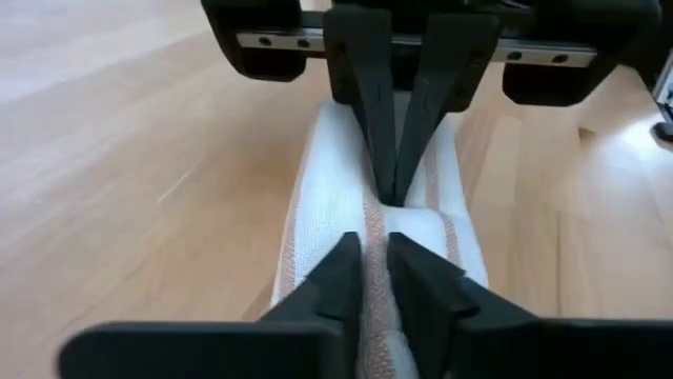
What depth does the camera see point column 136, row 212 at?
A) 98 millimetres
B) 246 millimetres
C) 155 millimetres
C
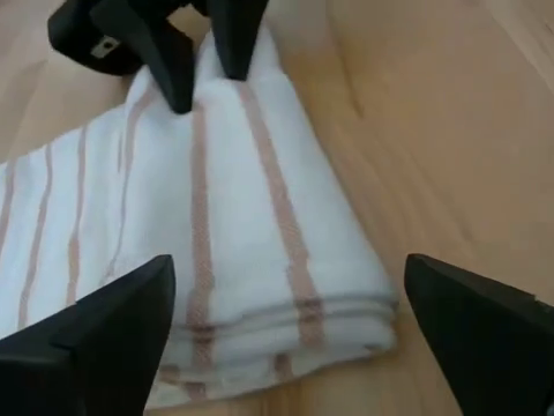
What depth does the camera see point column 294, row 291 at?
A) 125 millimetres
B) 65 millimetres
A
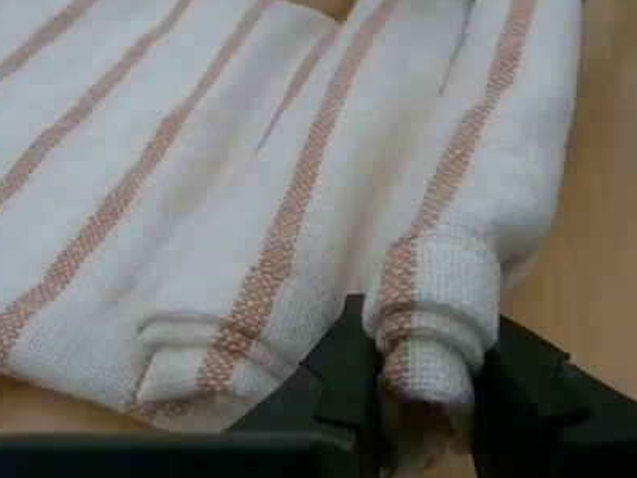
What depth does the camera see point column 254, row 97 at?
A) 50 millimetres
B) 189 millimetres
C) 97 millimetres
B
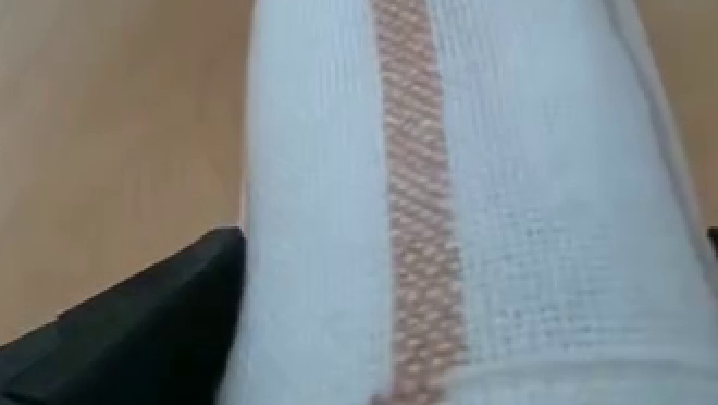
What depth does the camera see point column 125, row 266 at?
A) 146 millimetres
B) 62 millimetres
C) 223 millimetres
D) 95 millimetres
A
